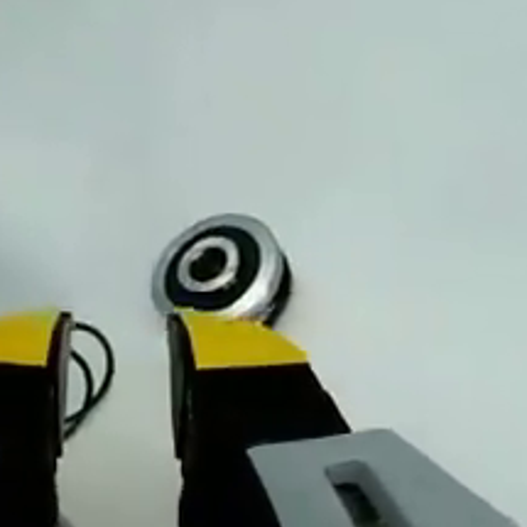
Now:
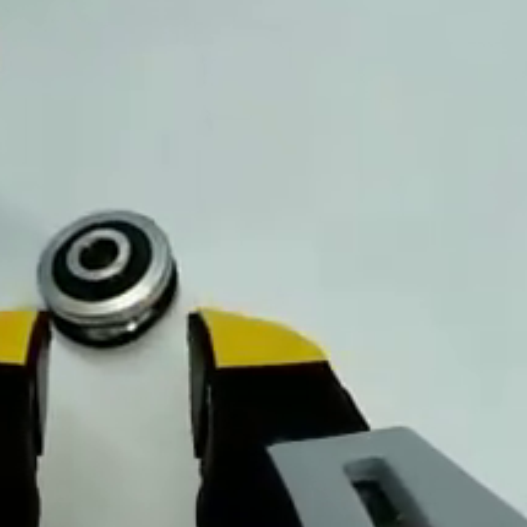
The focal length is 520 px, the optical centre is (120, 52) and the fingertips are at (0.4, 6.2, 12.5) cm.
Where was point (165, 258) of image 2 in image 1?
[274, 255]
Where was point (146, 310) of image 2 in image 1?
[265, 309]
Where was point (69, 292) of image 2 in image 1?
[186, 305]
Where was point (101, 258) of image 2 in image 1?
[212, 267]
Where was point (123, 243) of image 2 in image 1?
[231, 249]
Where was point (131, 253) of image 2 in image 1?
[240, 257]
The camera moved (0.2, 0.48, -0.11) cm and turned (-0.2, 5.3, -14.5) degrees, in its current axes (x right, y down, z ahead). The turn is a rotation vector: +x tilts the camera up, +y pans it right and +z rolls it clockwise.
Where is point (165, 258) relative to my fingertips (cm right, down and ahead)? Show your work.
In image 1: (274, 255)
Lens distortion: too large to triangulate
Depth ~ 14.2 cm
Right of the camera ~ 1.3 cm
Down from the camera ~ 6.0 cm
Offset = (right, down, depth) - fingertips = (1.3, 6.0, 14.2) - (0.4, 6.2, 12.5) = (0.9, -0.2, 1.7) cm
Between the fingers? no
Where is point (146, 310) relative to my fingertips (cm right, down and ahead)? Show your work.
In image 1: (265, 309)
Lens distortion: too large to triangulate
Depth ~ 13.7 cm
Right of the camera ~ 0.7 cm
Down from the camera ~ 7.5 cm
Offset = (right, down, depth) - fingertips = (0.7, 7.5, 13.7) - (0.4, 6.2, 12.5) = (0.3, 1.3, 1.2) cm
Between the fingers? maybe
